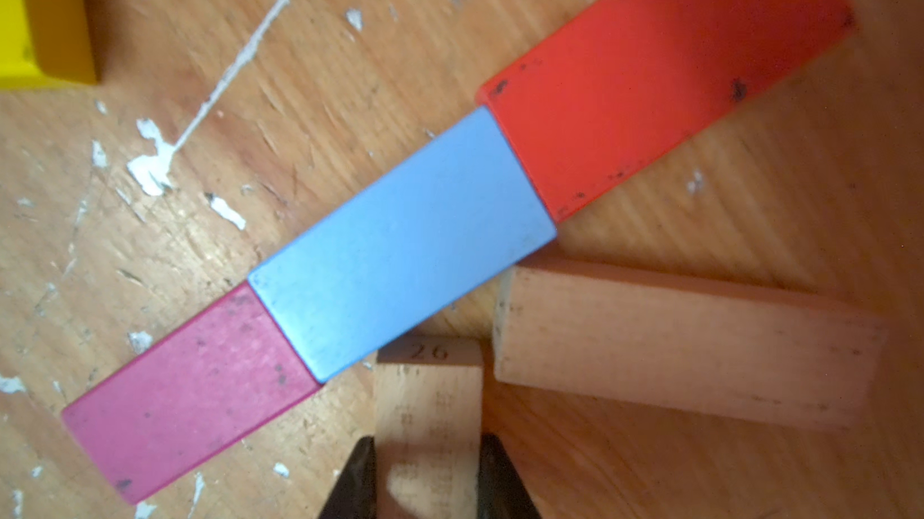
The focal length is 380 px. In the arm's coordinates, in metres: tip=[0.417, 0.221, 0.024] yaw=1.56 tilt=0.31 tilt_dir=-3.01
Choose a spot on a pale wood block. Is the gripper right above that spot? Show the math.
Pale wood block: pixel (429, 398)
Spot straight below the gripper: (430, 458)
Error right in the image ≈ 0.000 m
Error up in the image ≈ 0.020 m
Image right, in the arm's axes = (cos(yaw), sin(yaw)) = (cos(1.56), sin(1.56)) = (0.011, 1.000)
Image up, in the arm's axes = (-sin(yaw), cos(yaw)) = (-1.000, 0.011)
Move = error right * image right + error up * image up = 0.000 * (0.011, 1.000) + 0.020 * (-1.000, 0.011) = (-0.020, 0.000) m
Target = tip + move = (0.417, 0.221) + (-0.020, 0.000) = (0.397, 0.221) m
Length of the move = sqrt((-0.020)^2 + 0.000^2) = 0.02000 m
Lined up (within 0.02 m)? 0.02000 >= 0.02, so no
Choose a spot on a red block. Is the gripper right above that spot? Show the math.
Red block: pixel (660, 61)
Spot straight below the gripper: (430, 458)
Error right in the image ≈ 0.042 m
Error up in the image ≈ 0.085 m
Image right, in the arm's axes = (cos(yaw), sin(yaw)) = (cos(1.56), sin(1.56)) = (0.011, 1.000)
Image up, in the arm's axes = (-sin(yaw), cos(yaw)) = (-1.000, 0.011)
Move = error right * image right + error up * image up = 0.042 * (0.011, 1.000) + 0.085 * (-1.000, 0.011) = (-0.085, 0.043) m
Target = tip + move = (0.417, 0.221) + (-0.085, 0.043) = (0.332, 0.264) m
Length of the move = sqrt((-0.085)^2 + 0.043^2) = 0.095 m
Lined up (within 0.02 m)? 0.095 >= 0.02, so no
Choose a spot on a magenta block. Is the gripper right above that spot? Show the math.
Magenta block: pixel (184, 387)
Spot straight below the gripper: (430, 458)
Error right in the image ≈ -0.057 m
Error up in the image ≈ 0.019 m
Image right, in the arm's axes = (cos(yaw), sin(yaw)) = (cos(1.56), sin(1.56)) = (0.011, 1.000)
Image up, in the arm's axes = (-sin(yaw), cos(yaw)) = (-1.000, 0.011)
Move = error right * image right + error up * image up = -0.057 * (0.011, 1.000) + 0.019 * (-1.000, 0.011) = (-0.020, -0.057) m
Target = tip + move = (0.417, 0.221) + (-0.020, -0.057) = (0.397, 0.164) m
Length of the move = sqrt((-0.020)^2 + (-0.057)^2) = 0.060 m
Lined up (within 0.02 m)? 0.060 >= 0.02, so no
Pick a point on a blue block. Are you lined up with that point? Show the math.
Blue block: pixel (401, 240)
Spot straight below the gripper: (430, 458)
Error right in the image ≈ -0.006 m
Error up in the image ≈ 0.053 m
Image right, in the arm's axes = (cos(yaw), sin(yaw)) = (cos(1.56), sin(1.56)) = (0.011, 1.000)
Image up, in the arm's axes = (-sin(yaw), cos(yaw)) = (-1.000, 0.011)
Move = error right * image right + error up * image up = -0.006 * (0.011, 1.000) + 0.053 * (-1.000, 0.011) = (-0.053, -0.005) m
Target = tip + move = (0.417, 0.221) + (-0.053, -0.005) = (0.364, 0.216) m
Length of the move = sqrt((-0.053)^2 + (-0.005)^2) = 0.053 m
Lined up (within 0.02 m)? 0.053 >= 0.02, so no
